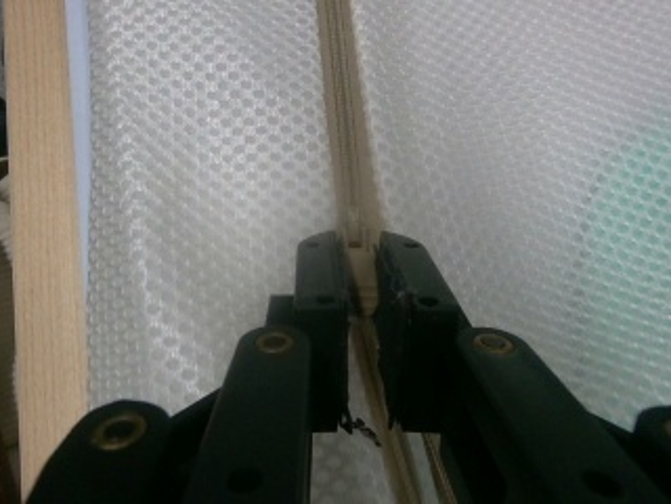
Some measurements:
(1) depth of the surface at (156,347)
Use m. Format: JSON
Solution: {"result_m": 0.113}
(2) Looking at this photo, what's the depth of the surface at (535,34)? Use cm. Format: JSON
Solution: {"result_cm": 15.0}
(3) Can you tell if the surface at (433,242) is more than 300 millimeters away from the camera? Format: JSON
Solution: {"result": false}
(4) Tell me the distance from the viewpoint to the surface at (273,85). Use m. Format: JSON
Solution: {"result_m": 0.136}
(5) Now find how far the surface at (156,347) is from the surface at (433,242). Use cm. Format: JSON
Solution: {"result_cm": 7.9}
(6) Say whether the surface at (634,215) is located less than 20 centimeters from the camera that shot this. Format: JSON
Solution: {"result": true}
